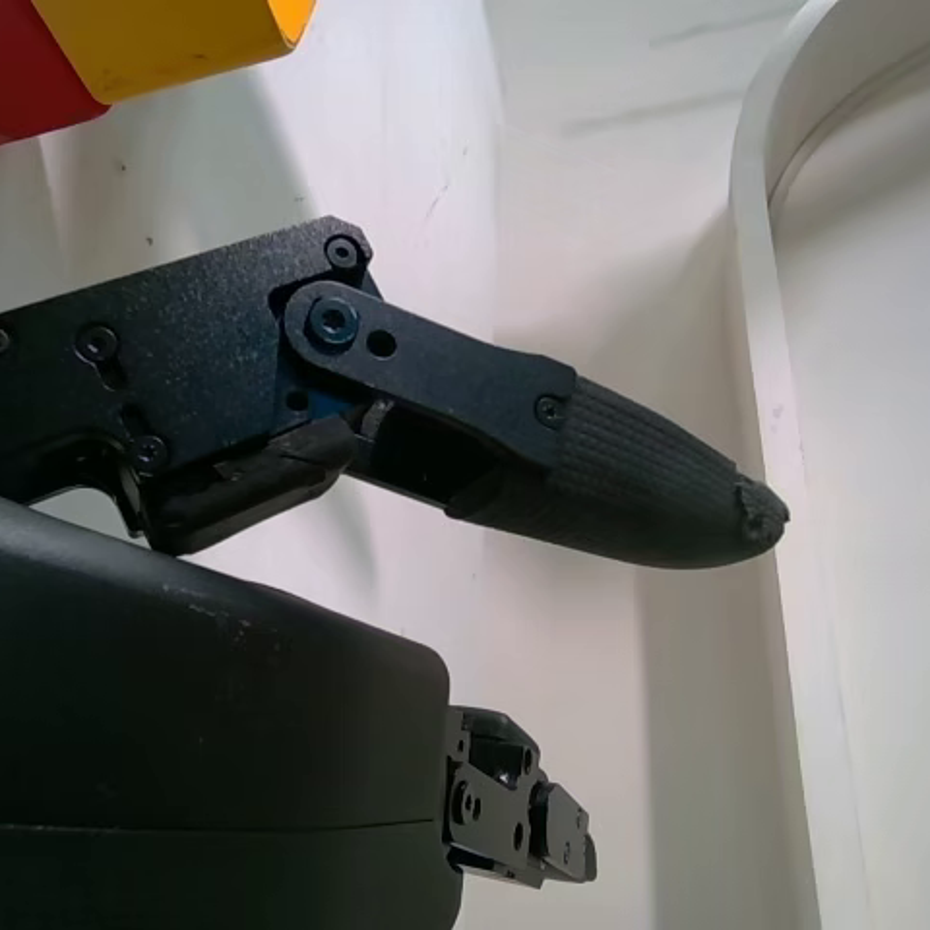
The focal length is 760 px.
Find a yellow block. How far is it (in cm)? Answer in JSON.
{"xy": [126, 47], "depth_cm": 15.9}
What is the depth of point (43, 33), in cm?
15.9
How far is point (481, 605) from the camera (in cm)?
60.0
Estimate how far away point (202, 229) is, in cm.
29.0
